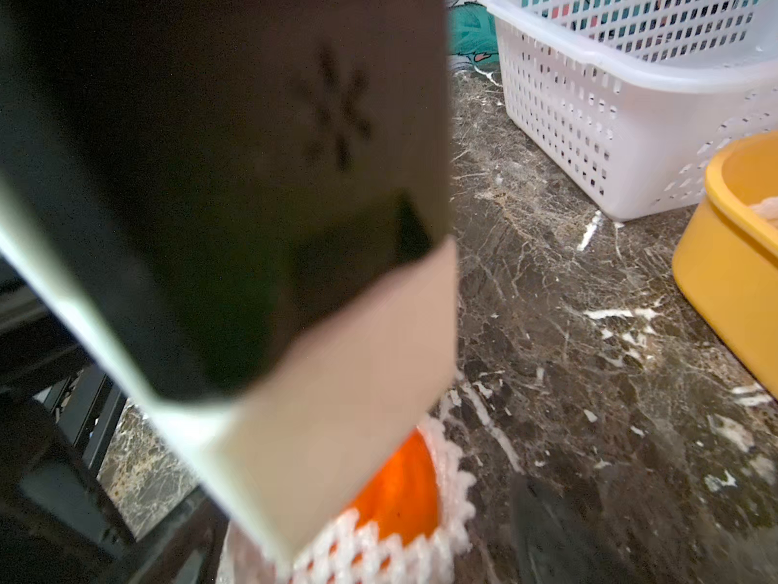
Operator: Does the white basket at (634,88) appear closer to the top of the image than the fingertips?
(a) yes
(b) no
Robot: a
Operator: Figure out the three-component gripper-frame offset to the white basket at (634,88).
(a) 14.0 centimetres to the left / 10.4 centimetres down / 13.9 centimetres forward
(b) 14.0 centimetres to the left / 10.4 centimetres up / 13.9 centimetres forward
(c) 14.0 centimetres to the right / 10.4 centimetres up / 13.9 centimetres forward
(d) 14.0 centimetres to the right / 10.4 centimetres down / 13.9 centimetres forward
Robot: c
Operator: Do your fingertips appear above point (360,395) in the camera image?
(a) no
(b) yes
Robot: a
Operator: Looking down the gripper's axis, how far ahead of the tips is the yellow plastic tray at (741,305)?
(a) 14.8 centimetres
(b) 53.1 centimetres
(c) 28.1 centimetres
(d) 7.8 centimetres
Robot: d
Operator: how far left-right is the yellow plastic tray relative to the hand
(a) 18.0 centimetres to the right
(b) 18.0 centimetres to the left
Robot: a
